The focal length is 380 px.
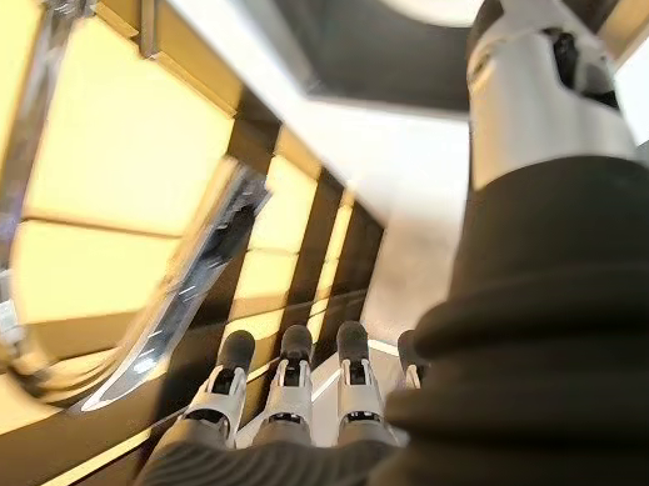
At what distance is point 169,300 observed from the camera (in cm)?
21.0

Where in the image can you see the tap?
(21, 168)

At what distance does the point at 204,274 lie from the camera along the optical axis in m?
0.214

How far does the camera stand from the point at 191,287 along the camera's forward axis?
213 millimetres

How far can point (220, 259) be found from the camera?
0.218 metres
